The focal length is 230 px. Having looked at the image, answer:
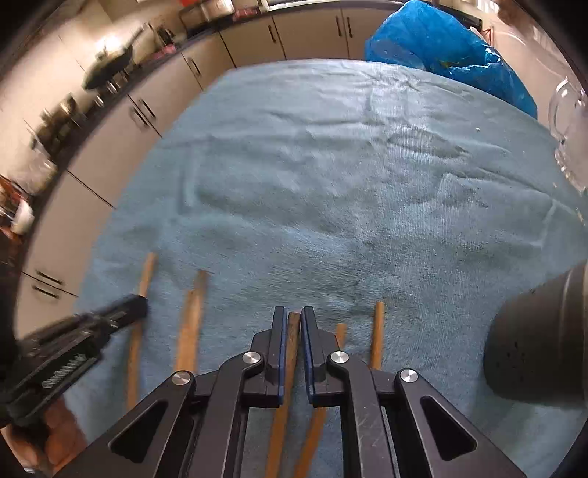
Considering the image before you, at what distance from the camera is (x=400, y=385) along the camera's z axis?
0.200ft

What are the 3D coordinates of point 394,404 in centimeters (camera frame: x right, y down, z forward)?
(3.7, 5.3, 6.0)

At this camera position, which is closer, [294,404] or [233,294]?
[294,404]

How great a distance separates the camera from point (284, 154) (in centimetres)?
18.9

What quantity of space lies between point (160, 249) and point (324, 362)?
17.3cm

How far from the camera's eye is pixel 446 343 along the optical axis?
105 millimetres

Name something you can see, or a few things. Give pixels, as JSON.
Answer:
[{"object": "holder", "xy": [540, 345]}]

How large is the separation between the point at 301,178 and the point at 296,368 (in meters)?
0.139

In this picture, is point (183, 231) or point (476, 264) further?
point (183, 231)

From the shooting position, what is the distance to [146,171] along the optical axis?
0.794 feet

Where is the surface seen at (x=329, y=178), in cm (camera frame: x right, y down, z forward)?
(3.1, -6.0, 16.8)

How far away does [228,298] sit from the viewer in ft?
0.488

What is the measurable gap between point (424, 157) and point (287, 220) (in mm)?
132

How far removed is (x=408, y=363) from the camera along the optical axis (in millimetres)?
108

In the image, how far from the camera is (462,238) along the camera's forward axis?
0.411ft

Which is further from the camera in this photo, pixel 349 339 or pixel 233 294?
pixel 233 294

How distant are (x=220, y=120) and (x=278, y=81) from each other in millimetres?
109

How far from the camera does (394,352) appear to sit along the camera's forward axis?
11.3 centimetres
